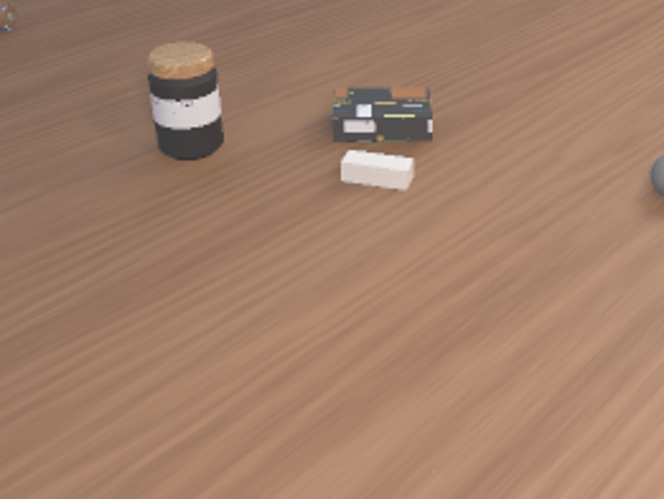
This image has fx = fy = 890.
### does the camera sit more than 67 inches from the box at (382,115)
True or false?
False

### Give me the difference in range between pixel (591,6) and pixel (349,182), the first being farther. [inches] Number only.
14.3

### Report the depth difference of pixel (245,16) with respect to pixel (166,85). [inches] Number only.
14.2

### Determine whether the jar at (184,100) is positioned at a distance of less than 10 inches from the camera. True or false?
False

### Where along the depth axis is pixel (57,220), counting from the camera in inches? Number only.
29.2

### Please estimate how far the box at (382,115) lies from the jar at (184,100). [inches] Number only.
7.2

### how far past pixel (120,159) is pixel (242,36), depth-wise
[inches] Number only.
9.8

